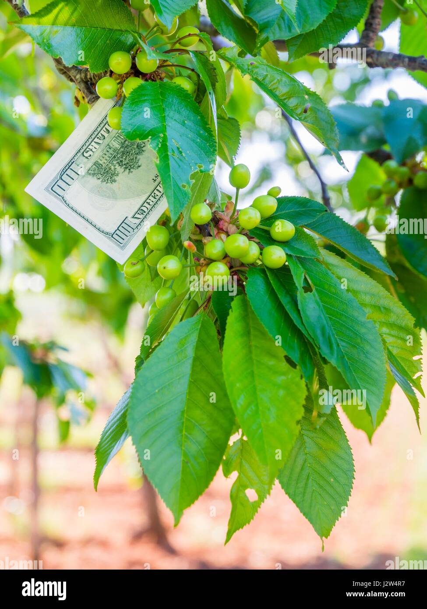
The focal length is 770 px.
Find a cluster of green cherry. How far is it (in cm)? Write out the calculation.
Position in the image: (219, 242)
Edges: (129, 277), (286, 220)
Size in pixels = sqrt((286 - 129)^2 + (277 - 220)^2) = 167 px
Real size: about 8.8 cm
Distance from the camera = focal length * real size / size in pixels = 770 * 8.8 / 167 = 40.6 cm
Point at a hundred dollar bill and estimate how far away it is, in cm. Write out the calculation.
Position in the image: (102, 184)
Edges: (74, 131), (134, 249)
Size in pixels = sqrt((134 - 74)^2 + (249 - 131)^2) = 132 px
Real size: about 7.5 cm
Distance from the camera = focal length * real size / size in pixels = 770 * 7.5 / 132 = 43.8 cm
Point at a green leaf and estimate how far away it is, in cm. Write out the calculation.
Position in the image: (182, 413)
Edges: (174, 522), (188, 320)
Size in pixels = sqrt((188 - 174)^2 + (522 - 320)^2) = 202 px
Real size: about 9.7 cm
Distance from the camera = focal length * real size / size in pixels = 770 * 9.7 / 202 = 37.0 cm
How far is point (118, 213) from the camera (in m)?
0.43
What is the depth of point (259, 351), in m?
0.38
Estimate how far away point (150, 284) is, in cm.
47.1
